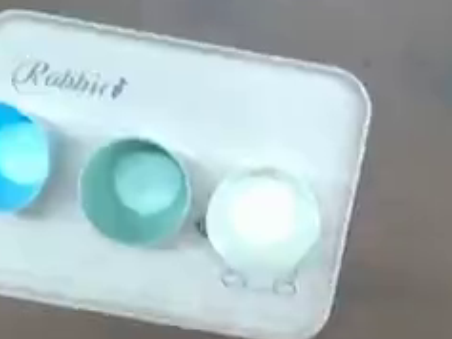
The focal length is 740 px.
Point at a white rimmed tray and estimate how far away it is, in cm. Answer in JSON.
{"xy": [227, 111], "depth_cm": 57.4}
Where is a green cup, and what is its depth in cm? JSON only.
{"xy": [136, 193], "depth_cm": 55.8}
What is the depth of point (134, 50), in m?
0.567
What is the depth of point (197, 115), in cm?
57.4
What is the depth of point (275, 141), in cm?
57.7
